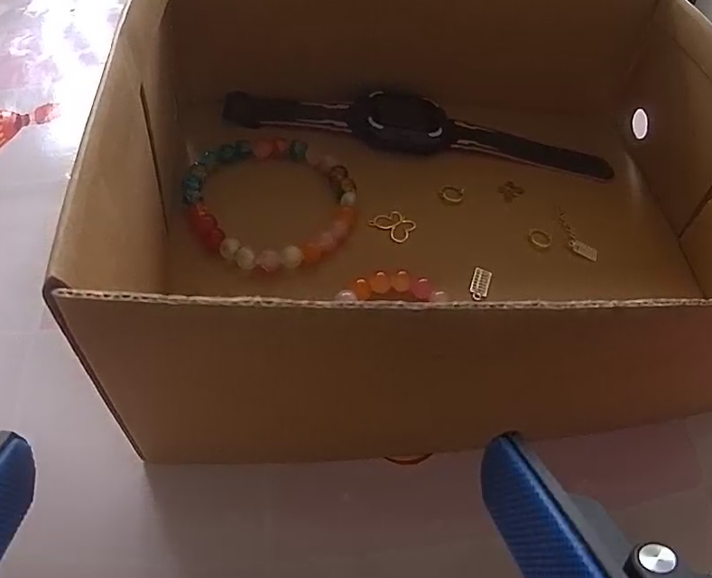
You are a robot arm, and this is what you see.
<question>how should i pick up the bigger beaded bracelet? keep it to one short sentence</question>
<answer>grip it gently by a few beads and lift it straight up without stretching it.</answer>
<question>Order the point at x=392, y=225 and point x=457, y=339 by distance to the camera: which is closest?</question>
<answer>point x=457, y=339</answer>
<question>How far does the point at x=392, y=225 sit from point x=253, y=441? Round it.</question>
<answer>~13 centimeters</answer>
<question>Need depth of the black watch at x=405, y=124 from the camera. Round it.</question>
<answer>~30 centimeters</answer>
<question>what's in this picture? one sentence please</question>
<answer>an open cardboard box holding a black watch, colorful beaded bracelets and several small gold-colored charms, with blue gripper fingers in front of it.</answer>
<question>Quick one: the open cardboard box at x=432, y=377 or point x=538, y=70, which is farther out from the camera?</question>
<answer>point x=538, y=70</answer>
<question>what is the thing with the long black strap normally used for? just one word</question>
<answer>timekeeping</answer>
